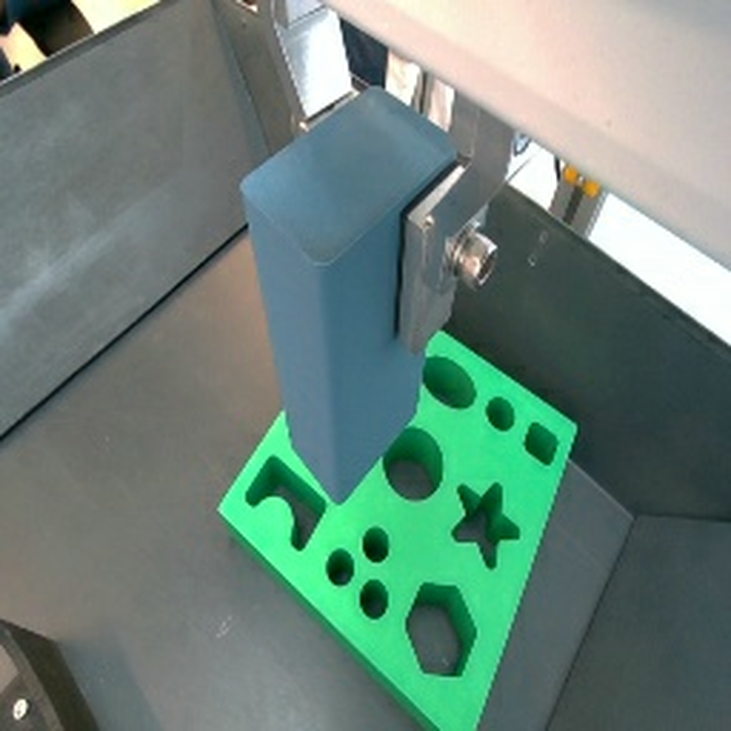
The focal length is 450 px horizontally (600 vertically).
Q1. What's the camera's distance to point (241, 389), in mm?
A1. 471 mm

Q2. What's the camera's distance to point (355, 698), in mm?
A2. 354 mm

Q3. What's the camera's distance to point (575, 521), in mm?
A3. 419 mm

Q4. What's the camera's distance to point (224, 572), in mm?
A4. 393 mm

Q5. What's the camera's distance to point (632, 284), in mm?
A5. 331 mm

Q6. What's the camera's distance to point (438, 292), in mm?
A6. 130 mm

